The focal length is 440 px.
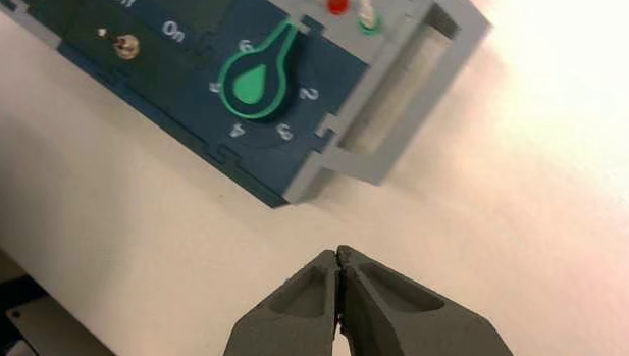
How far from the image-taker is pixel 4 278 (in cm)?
53.5

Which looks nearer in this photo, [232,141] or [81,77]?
[232,141]

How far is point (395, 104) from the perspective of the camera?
0.306 meters

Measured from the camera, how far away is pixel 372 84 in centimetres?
26.9

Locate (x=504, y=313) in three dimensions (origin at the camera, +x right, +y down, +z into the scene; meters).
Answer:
(0.149, 0.106, 0.337)

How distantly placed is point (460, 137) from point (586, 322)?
170 mm

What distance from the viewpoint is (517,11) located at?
0.332 metres

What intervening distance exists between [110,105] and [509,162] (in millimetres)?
351

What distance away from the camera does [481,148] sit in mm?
338

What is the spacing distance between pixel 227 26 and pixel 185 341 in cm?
27.7

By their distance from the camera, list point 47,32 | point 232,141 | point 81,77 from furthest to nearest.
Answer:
1. point 81,77
2. point 47,32
3. point 232,141

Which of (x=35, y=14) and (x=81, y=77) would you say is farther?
(x=81, y=77)

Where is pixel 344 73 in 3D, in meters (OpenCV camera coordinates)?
(0.019, -0.065, 0.273)

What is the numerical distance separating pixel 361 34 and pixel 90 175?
0.291m

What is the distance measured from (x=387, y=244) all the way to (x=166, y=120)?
195 mm

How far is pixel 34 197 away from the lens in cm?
42.0

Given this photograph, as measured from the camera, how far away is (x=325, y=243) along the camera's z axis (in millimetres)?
364

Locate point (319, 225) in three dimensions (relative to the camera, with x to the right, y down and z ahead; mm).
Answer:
(4, 40, 365)

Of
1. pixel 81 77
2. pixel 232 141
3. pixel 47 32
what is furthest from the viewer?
pixel 81 77

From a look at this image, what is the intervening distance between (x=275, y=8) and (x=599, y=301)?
31.7 cm

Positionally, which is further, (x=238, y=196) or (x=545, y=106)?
(x=238, y=196)

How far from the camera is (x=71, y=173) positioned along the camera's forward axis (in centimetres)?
41.1

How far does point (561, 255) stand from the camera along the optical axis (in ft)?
1.076
